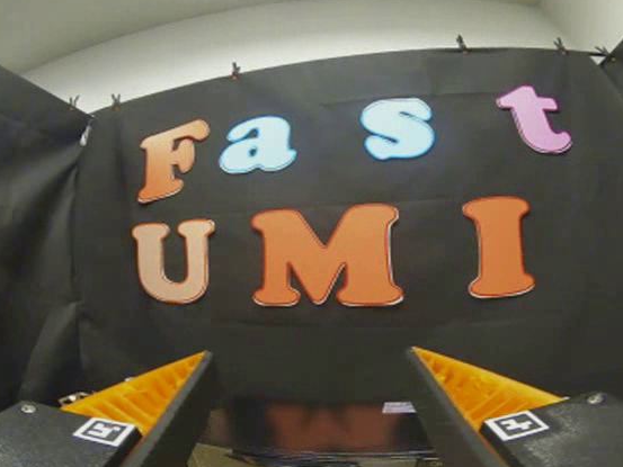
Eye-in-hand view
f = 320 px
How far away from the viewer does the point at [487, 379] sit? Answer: I'd estimate 10.0 centimeters.
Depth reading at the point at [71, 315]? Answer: It's roughly 78.7 centimeters from the lens.
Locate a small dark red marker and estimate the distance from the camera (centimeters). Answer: I can't tell, because I don't see any small dark red marker.
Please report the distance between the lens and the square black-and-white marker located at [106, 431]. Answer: The depth is 6.0 centimeters.
